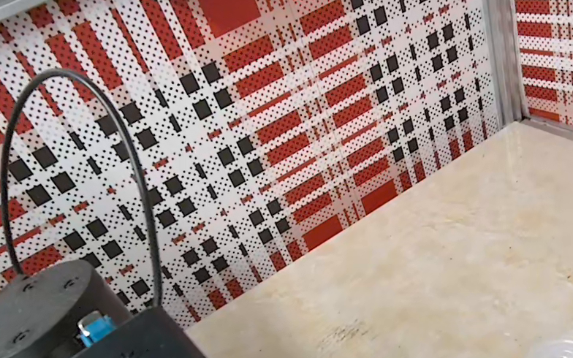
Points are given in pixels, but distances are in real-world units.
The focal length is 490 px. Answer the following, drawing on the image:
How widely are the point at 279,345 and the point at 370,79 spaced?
394 mm

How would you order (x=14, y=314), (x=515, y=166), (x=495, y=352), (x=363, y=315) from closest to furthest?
(x=14, y=314) < (x=495, y=352) < (x=363, y=315) < (x=515, y=166)

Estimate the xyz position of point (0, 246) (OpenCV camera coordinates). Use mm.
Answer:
(-343, 83, 655)

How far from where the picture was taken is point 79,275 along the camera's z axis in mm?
231

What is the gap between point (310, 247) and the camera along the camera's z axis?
2.665 feet

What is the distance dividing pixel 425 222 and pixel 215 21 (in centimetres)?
37.4

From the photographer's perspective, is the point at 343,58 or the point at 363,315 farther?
the point at 343,58

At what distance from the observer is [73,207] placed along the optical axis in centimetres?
67.1

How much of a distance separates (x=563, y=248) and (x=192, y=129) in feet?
1.625

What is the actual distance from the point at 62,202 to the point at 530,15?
0.714 m

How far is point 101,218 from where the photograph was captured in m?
0.686

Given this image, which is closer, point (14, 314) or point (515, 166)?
point (14, 314)

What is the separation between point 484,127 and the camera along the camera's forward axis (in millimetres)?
874

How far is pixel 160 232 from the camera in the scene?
28.22 inches

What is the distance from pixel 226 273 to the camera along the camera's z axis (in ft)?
2.526

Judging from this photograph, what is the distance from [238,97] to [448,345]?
40.9 cm

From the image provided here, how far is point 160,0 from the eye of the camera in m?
0.636

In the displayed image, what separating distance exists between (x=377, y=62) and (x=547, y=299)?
1.355 ft

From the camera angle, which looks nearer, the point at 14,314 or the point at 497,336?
the point at 14,314

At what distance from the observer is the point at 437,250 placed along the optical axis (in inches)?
25.00

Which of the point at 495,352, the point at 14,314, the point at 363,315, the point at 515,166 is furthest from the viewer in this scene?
the point at 515,166

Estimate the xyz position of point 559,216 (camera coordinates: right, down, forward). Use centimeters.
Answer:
(35.6, 4.5, 59.3)

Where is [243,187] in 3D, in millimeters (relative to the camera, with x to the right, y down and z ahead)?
(-56, 16, 740)
